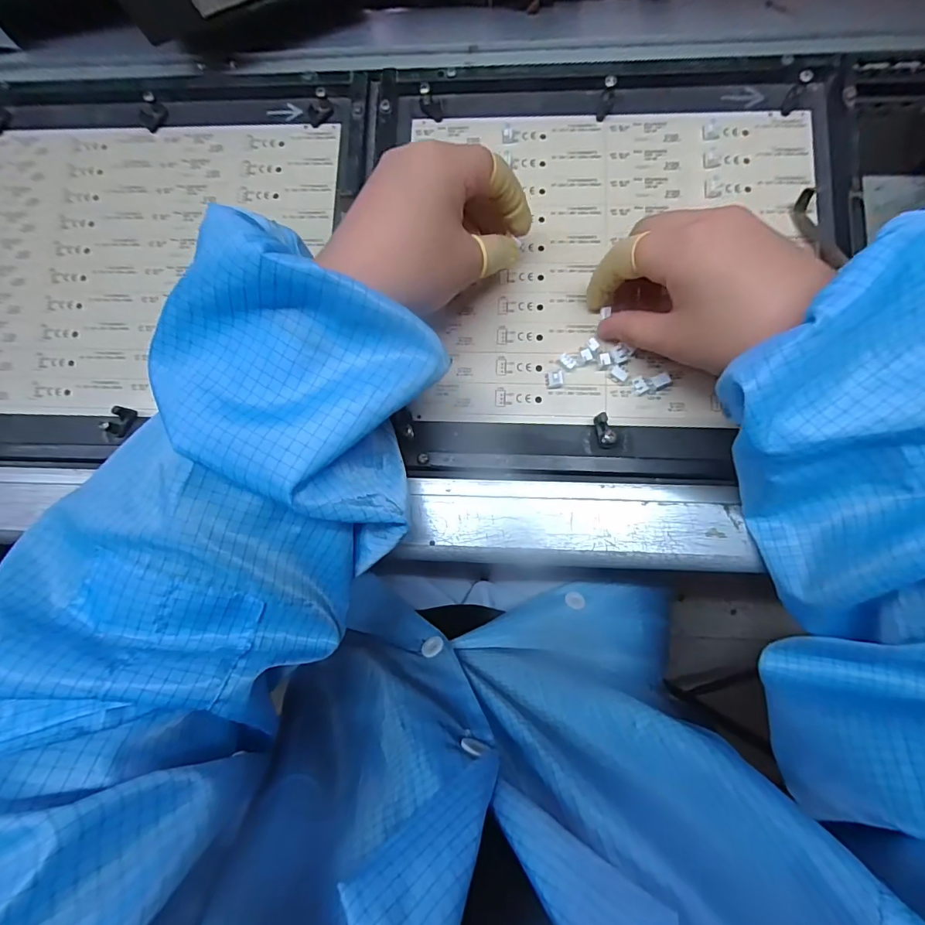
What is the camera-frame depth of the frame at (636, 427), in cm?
27.6
